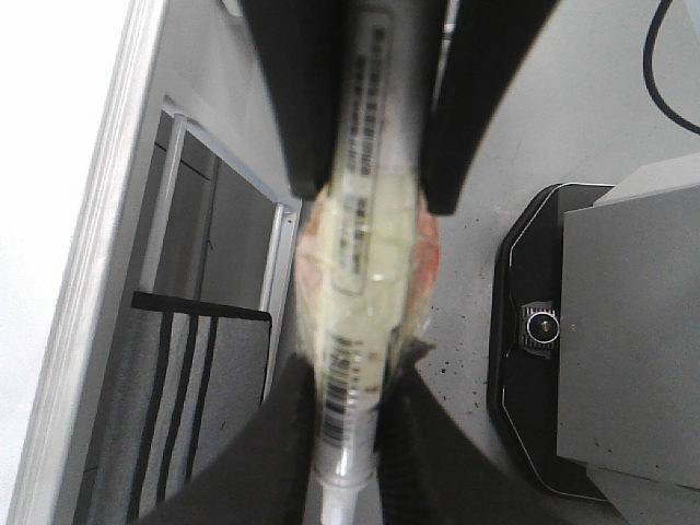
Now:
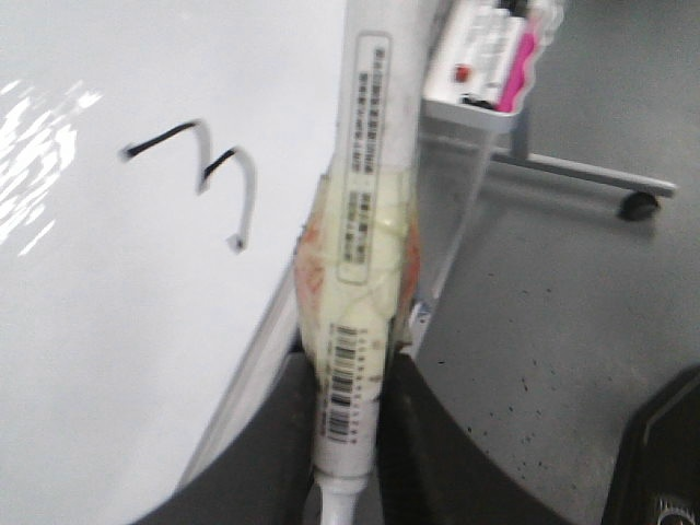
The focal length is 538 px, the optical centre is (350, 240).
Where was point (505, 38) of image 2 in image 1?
out of view
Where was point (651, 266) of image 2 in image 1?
[500, 110]
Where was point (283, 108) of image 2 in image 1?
[15, 64]
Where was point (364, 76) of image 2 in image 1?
moved
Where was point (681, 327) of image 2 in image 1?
[533, 161]
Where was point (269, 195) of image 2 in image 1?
[29, 163]
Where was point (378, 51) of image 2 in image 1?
moved
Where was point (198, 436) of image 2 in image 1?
[29, 416]
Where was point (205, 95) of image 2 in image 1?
out of view
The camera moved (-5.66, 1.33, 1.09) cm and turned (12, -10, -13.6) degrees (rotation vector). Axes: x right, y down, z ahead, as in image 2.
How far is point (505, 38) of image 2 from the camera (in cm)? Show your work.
Match in image 1: out of view, so can't triangulate
Estimated depth ~ 49.3 cm
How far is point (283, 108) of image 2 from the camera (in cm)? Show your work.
Match in image 1: (15, 64)
Lens distortion: small
With the camera's turn undone = (15, 64) rotated by (-12, 10, 13.6) degrees = (177, 137)
Disparity in x = 177 - 283 = -106 px
Pixels from centre = 177 - 350 = -173 px
Depth = (focal length * move right - pixels from centre * move ahead) / disparity = (538 * (-5.66) - (-173) * 1.09) / (-106) = (-3045.08 - (-188.57)) / (-106) = -2856.51 / (-106) = 26.9 cm
